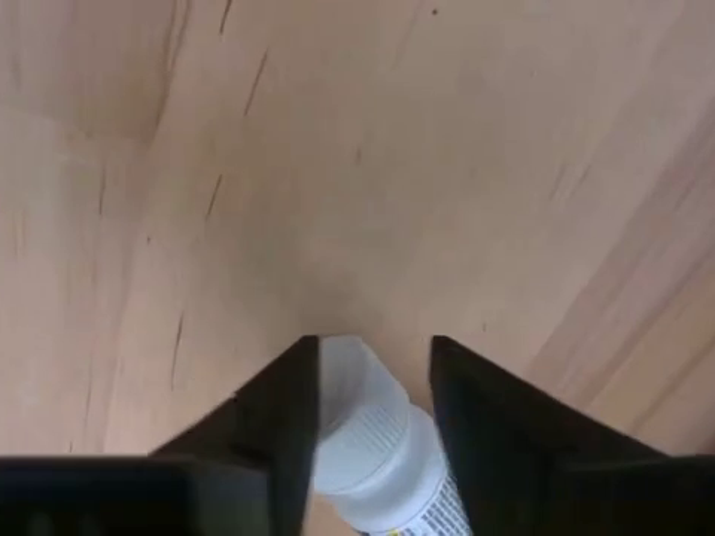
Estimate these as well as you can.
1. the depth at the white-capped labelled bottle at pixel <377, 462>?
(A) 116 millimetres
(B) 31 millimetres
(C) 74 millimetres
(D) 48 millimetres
A
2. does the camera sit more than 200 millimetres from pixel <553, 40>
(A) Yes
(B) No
B
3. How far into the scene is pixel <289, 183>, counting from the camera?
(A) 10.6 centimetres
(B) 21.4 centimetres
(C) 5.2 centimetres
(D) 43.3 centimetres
A
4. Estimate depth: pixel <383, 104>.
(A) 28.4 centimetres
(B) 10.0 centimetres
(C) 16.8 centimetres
B
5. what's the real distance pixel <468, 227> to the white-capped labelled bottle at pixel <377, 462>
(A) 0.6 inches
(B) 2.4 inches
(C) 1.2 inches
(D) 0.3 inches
B
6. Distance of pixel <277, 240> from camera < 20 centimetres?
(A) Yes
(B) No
A
